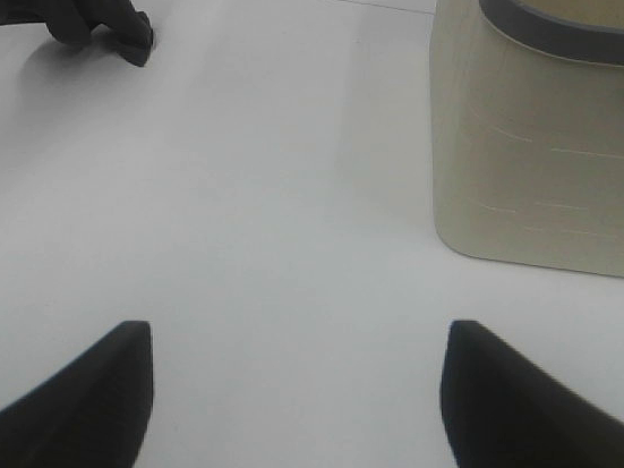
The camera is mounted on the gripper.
### Please verify whether the lens is less than 20 in from the point at [563, 145]. Format: JSON
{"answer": true}

### Guess how far the beige basket at [547, 154] is from the lens. Report lengths in inches. Format: JSON
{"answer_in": 13.6}

### How far does the point at [490, 392] lie from the point of view of this shot (inches)? Format: JSON
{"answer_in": 3.9}

### Quick check: how far is the point at [467, 342] from the beige basket at [547, 154] (inches)? Format: JSON
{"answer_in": 10.7}

### Taking depth into account, what's the distance between the point at [398, 360] and the point at [595, 253] (inches)? Format: JSON
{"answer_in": 6.5}

### Which sits closer to the camera, the point at [398, 360] or the point at [46, 1], in this frame? Format: JSON
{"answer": "point at [398, 360]"}

